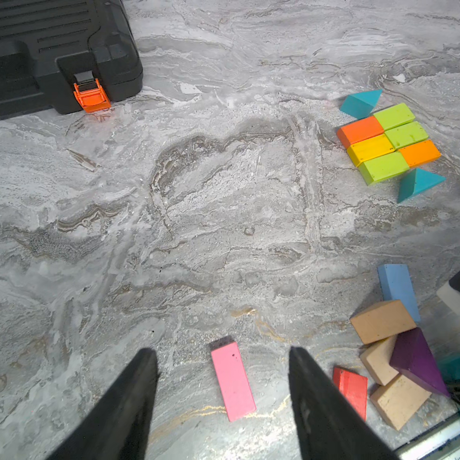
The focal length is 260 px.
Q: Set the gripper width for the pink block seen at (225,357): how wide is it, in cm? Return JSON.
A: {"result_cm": 2.8}
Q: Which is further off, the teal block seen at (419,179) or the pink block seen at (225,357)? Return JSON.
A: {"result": "teal block"}
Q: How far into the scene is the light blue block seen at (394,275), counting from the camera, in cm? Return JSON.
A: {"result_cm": 30.2}
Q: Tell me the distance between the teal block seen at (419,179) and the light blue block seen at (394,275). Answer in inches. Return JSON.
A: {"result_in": 5.0}
